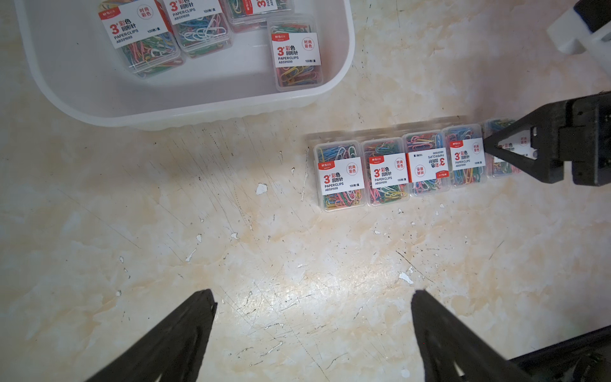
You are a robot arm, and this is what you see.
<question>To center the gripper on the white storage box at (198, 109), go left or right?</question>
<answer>Left.</answer>
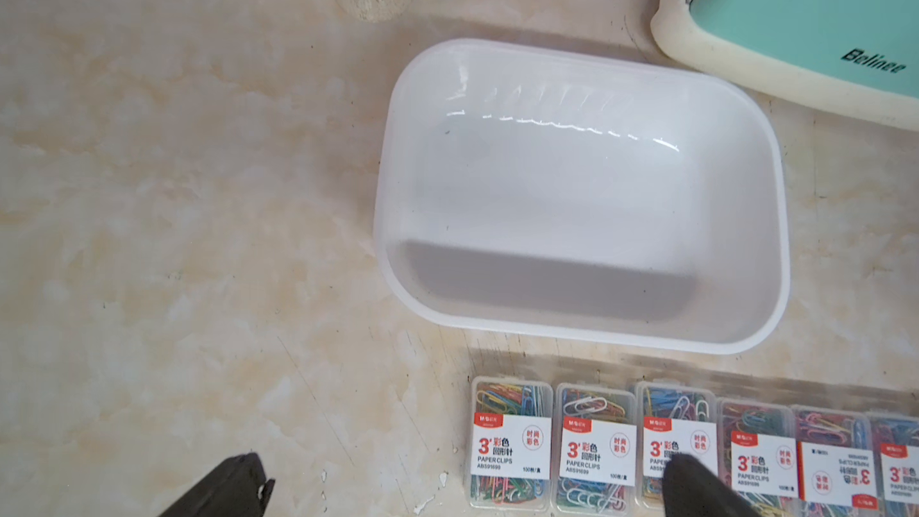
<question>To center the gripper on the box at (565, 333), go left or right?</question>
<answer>Right.</answer>
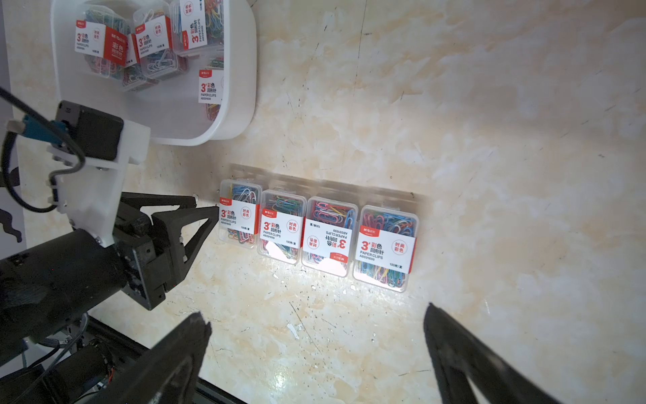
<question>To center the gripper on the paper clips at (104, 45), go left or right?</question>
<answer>Left.</answer>
